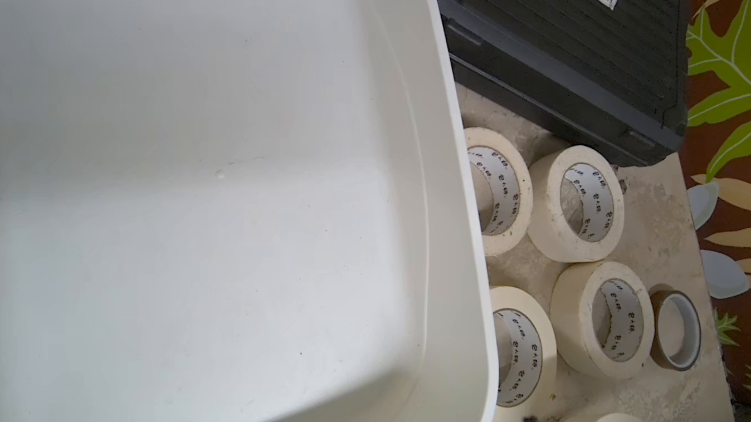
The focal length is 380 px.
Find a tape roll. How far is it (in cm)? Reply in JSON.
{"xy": [578, 166], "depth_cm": 41.4}
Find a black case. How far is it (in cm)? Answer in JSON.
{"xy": [586, 66], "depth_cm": 36.4}
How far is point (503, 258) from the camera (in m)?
0.40
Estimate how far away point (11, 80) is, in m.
0.25
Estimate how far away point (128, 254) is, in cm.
26.3
